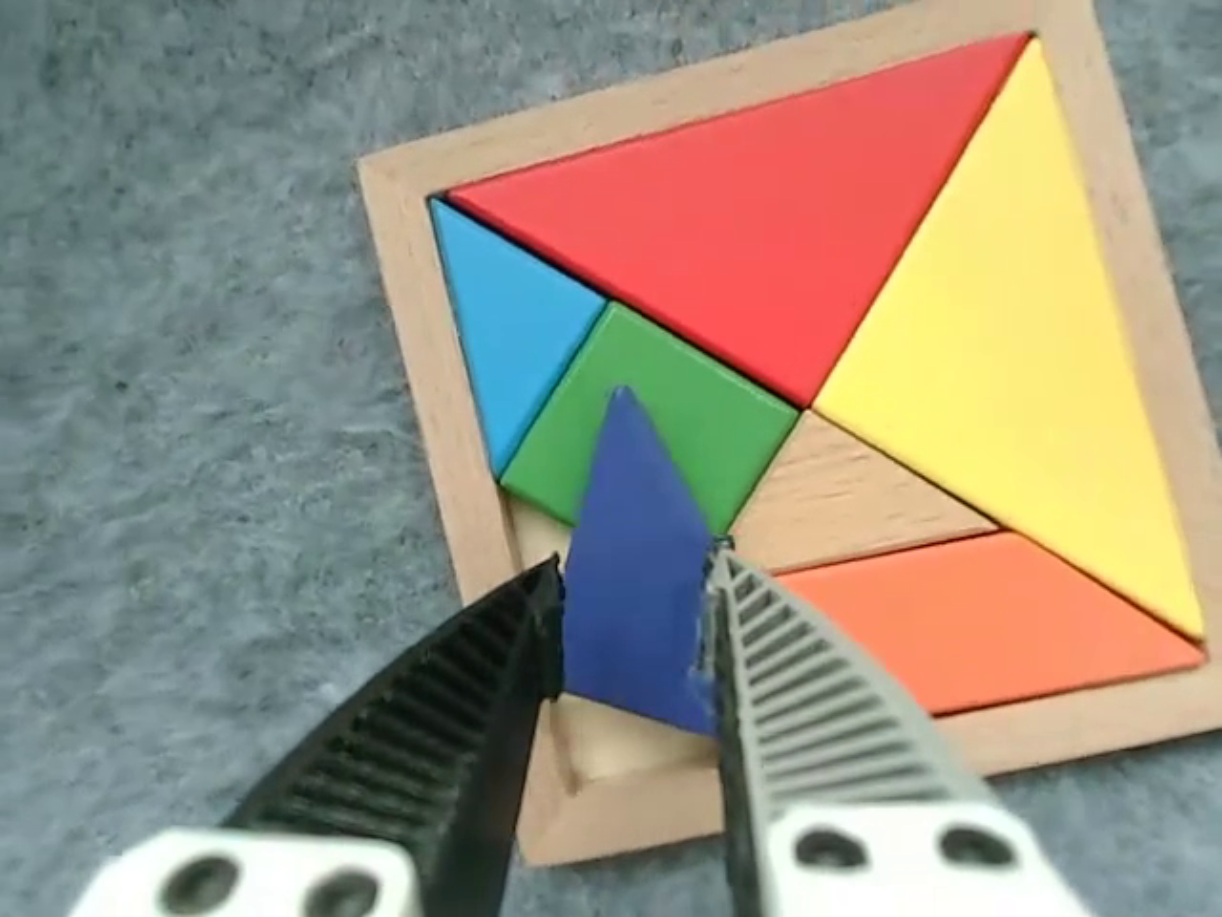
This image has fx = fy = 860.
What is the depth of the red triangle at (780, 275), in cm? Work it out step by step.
Physical span ≈ 4.7 cm
Edge pixels: (735, 112), (813, 393)
Span in pixels = √((813 - 735)² + (393 - 112)²) = 292 px
Depth = focal length · physical span / span in pixels = 860 · 4.7 / 292 = 13.8 cm
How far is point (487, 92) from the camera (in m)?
0.15
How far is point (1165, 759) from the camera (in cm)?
13.9
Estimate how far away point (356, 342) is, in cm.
15.2
